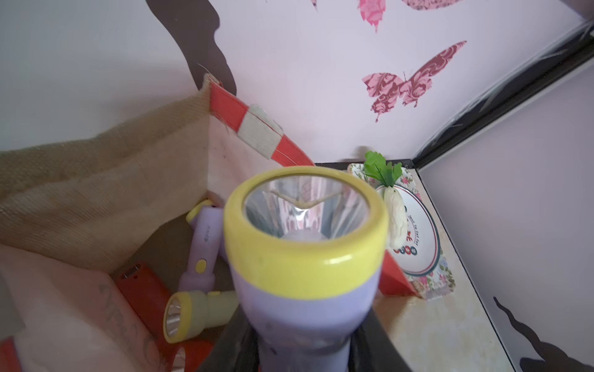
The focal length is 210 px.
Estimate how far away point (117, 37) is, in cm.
21.7
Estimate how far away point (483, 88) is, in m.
0.51
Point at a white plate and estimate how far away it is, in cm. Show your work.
Position in the image: (417, 256)
Endpoints: (411, 275), (419, 199)
Size in the image = sqrt((419 - 411)^2 + (275 - 199)^2) = 76 px
True size ≈ 17.7 cm
Distance = focal length * true size / size in the image = 210 * 17.7 / 76 = 48.9 cm
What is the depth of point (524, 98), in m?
0.47
